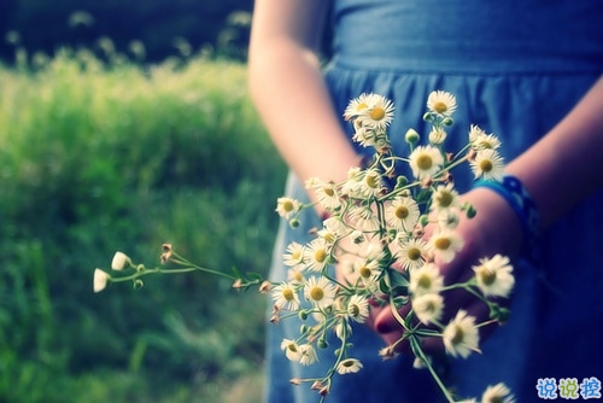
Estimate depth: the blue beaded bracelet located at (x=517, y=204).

971 mm.

